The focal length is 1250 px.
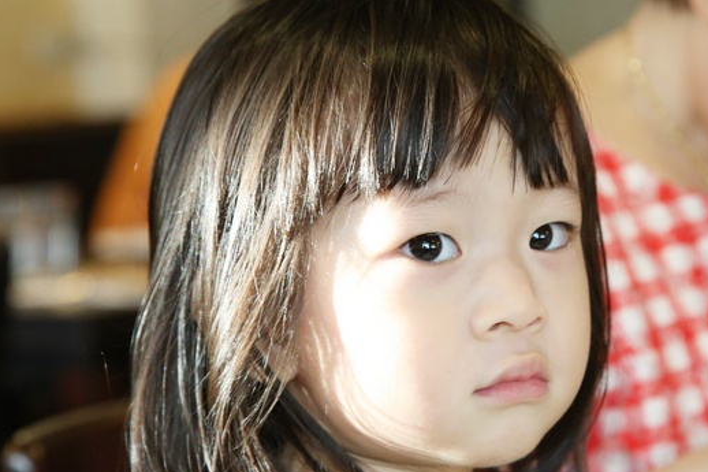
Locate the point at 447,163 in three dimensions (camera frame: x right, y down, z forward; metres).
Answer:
(0.04, -0.03, 0.60)

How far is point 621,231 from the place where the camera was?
39.2 inches

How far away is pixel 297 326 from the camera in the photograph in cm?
64

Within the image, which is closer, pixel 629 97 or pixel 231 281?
pixel 231 281

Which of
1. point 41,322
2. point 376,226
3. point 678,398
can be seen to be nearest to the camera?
point 376,226

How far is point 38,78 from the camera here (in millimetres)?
4580

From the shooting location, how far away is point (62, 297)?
2.46 meters

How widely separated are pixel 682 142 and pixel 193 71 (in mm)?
532

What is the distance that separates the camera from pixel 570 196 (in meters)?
0.64

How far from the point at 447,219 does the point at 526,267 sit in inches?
1.9

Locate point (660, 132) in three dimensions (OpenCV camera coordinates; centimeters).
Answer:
(27, -9, 107)

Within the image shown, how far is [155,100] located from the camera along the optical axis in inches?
102

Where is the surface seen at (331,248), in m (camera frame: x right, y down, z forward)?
(-0.01, 0.01, 0.62)

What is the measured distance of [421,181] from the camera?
0.60 meters

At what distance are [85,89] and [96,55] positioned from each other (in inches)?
5.4

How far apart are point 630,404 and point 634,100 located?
273 millimetres

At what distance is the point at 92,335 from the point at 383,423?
171cm

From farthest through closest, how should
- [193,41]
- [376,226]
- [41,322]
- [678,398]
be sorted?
[41,322], [193,41], [678,398], [376,226]

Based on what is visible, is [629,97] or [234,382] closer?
[234,382]

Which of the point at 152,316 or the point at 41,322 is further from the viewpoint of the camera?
the point at 41,322

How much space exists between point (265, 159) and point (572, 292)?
0.55 feet

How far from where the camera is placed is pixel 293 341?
0.64 m

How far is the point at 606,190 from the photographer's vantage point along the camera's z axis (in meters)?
1.00
